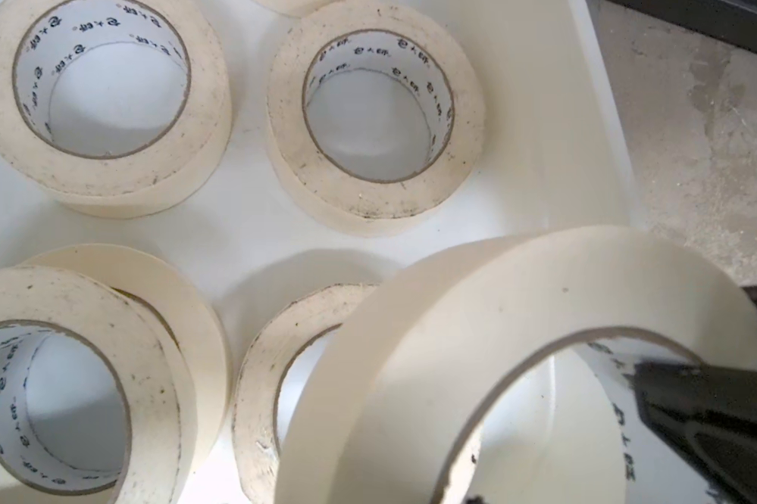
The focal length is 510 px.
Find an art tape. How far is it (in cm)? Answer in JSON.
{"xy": [360, 35], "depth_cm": 27.1}
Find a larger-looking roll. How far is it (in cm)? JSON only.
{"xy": [496, 303], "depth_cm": 8.7}
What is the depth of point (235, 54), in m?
0.294
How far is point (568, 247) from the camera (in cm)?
9.3
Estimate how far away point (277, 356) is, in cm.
23.0
